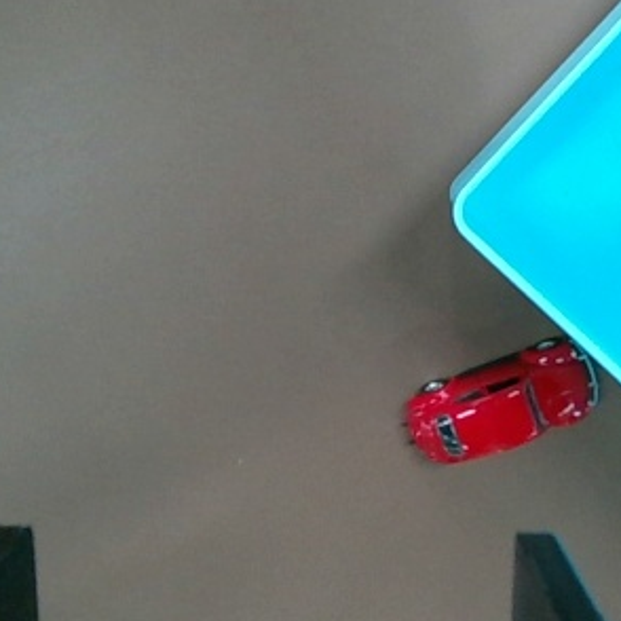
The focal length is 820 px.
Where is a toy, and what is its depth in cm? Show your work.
Position in the image: (480, 412)
Endpoints: (488, 365), (517, 444)
Apparent size = sqrt((517 - 488)**2 + (444 - 365)**2) = 84 px
True size ~ 4.6 cm
Depth = focal length * true size / apparent size = 820 * 4.6 / 84 = 44.9 cm
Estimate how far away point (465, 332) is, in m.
0.474
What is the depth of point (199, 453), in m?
0.484
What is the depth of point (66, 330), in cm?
47.1
